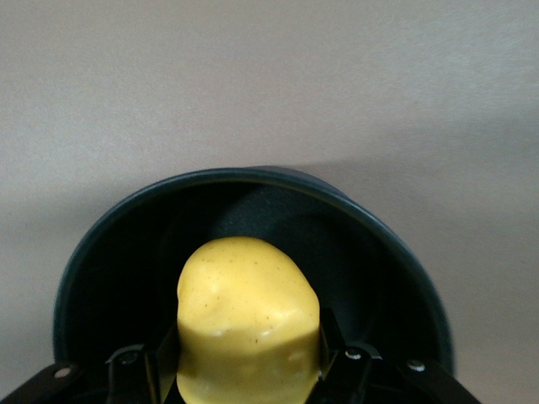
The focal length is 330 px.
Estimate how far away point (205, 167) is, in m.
0.21
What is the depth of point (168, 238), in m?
0.22
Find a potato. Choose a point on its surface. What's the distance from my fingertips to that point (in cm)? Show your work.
Where the fingertips would meet: at (250, 321), depth ≈ 16.4 cm
Potato: at (248, 316), depth ≈ 13.8 cm
Forward = object depth − fingertip depth = 13.8 − 16.4 = -2.6 cm
Right of the fingertips ≈ 0.1 cm
Down from the fingertips ≈ -1.2 cm
Total distance = √(forward² + right² + down²) = √((-2.6)² + 0.1² + (-1.2)²) = 2.9 cm
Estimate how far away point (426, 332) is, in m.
0.14
